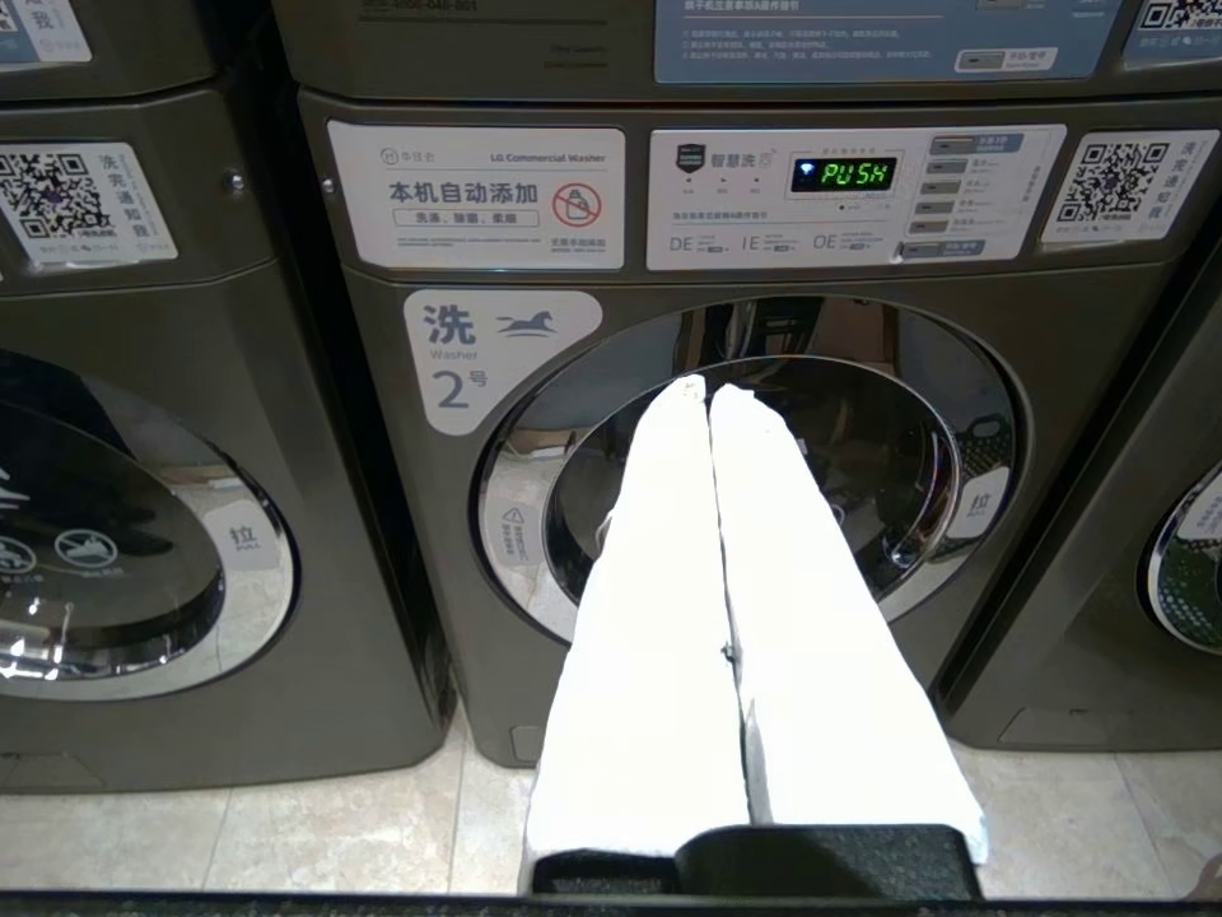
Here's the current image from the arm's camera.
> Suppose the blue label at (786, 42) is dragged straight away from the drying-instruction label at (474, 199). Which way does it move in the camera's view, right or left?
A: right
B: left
A
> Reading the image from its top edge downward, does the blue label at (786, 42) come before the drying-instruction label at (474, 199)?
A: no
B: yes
B
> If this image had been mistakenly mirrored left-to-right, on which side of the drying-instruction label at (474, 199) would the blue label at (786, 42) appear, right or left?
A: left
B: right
A
